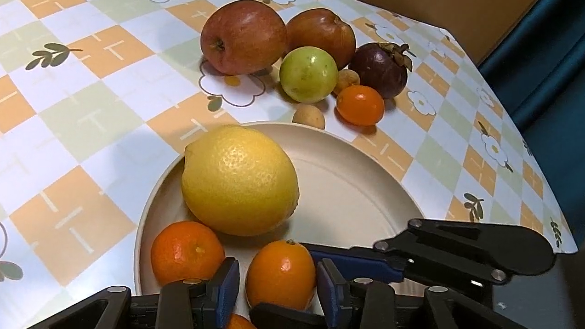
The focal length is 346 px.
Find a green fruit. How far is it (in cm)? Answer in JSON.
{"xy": [308, 74], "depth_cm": 25.4}
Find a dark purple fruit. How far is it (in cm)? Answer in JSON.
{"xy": [380, 69], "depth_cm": 28.9}
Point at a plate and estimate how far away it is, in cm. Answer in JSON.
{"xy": [374, 168], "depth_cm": 23.6}
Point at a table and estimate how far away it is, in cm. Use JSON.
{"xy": [52, 81], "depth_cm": 20.1}
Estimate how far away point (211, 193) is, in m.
0.16
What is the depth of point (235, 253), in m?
0.19
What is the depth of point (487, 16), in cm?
54.8
